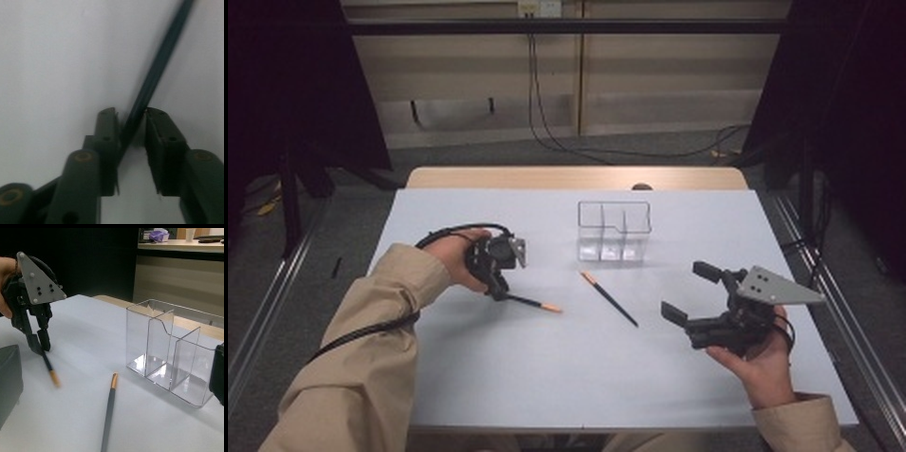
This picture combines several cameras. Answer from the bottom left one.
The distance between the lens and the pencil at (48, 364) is 0.34 meters.
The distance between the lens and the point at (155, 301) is 0.32 meters.
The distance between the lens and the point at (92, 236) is 1.18 meters.
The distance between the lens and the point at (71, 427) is 0.24 meters.
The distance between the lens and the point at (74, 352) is 0.38 meters.
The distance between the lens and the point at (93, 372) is 0.32 meters.
